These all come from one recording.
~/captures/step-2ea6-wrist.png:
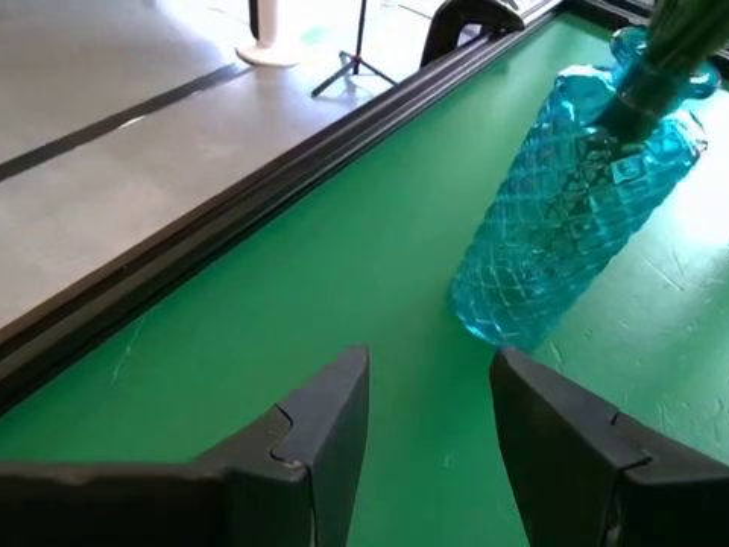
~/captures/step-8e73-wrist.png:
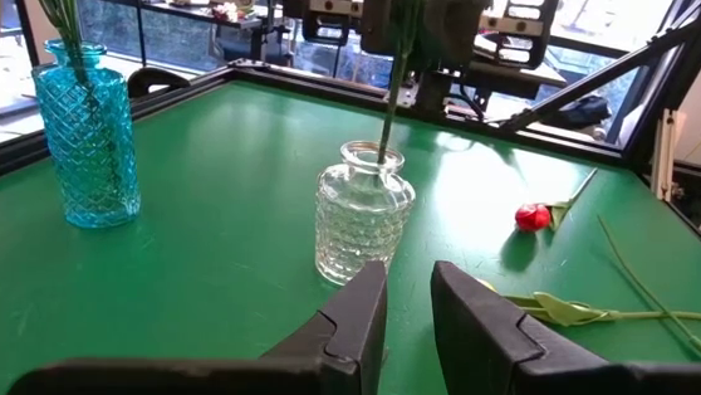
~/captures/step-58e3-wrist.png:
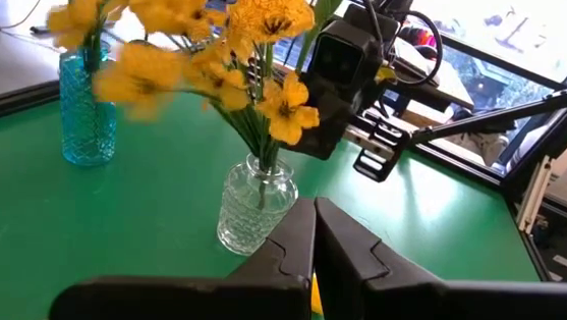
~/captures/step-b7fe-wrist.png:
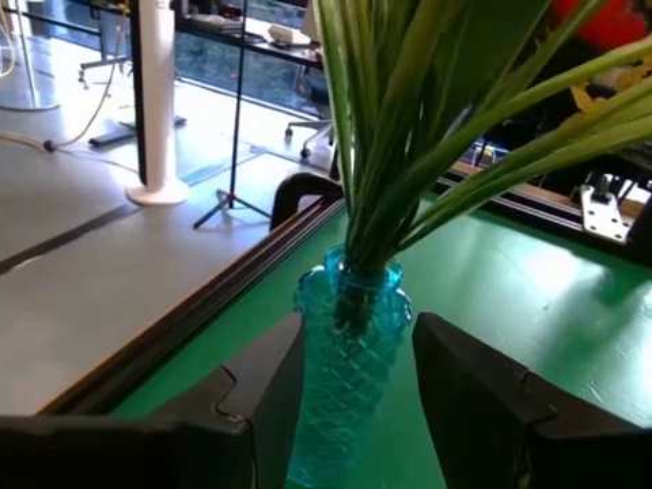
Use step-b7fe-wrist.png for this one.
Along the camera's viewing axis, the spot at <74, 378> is 1.400 m out.
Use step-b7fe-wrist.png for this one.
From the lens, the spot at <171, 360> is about 0.298 m away.
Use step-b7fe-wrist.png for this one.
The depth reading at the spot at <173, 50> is 2.185 m.
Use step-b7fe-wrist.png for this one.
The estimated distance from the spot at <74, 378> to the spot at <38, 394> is 0.104 m.
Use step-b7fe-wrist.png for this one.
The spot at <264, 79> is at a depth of 3.588 m.
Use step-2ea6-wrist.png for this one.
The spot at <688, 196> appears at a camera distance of 0.342 m.
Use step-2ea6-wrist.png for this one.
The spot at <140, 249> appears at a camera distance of 0.230 m.
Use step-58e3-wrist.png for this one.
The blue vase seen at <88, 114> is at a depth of 0.338 m.
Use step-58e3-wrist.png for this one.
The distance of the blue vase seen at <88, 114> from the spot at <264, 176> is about 0.202 m.
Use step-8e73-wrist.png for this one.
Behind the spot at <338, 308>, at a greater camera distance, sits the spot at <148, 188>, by 0.337 m.
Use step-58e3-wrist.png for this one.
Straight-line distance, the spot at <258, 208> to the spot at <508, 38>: 3.827 m.
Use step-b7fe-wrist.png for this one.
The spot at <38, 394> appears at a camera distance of 1.326 m.
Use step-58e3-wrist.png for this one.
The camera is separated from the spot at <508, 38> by 3.198 m.
